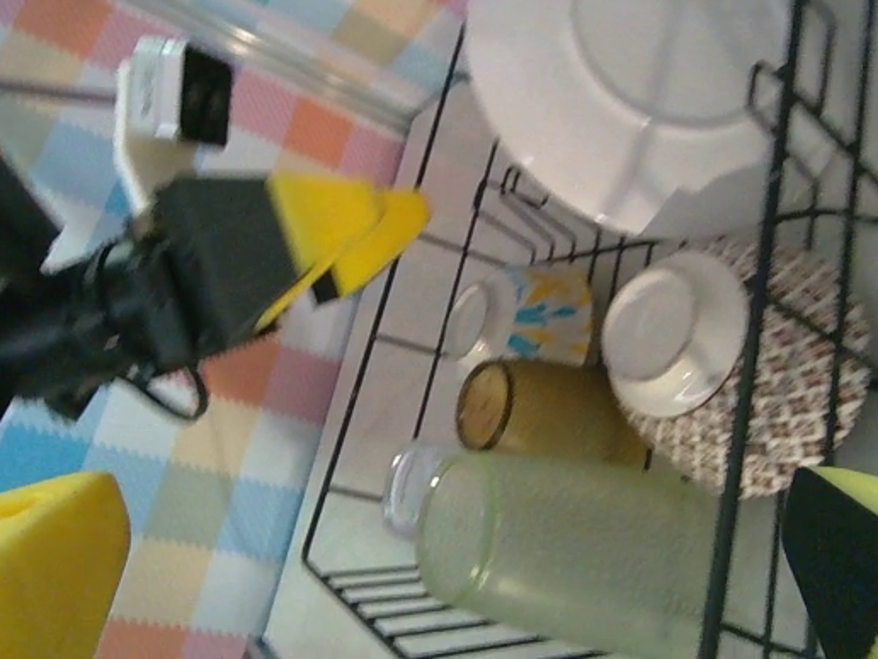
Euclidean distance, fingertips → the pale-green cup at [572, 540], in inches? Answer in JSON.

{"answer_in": 7.0}

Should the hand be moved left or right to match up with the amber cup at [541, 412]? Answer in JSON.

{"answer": "right"}

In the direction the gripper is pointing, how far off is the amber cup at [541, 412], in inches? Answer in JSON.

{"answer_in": 7.4}

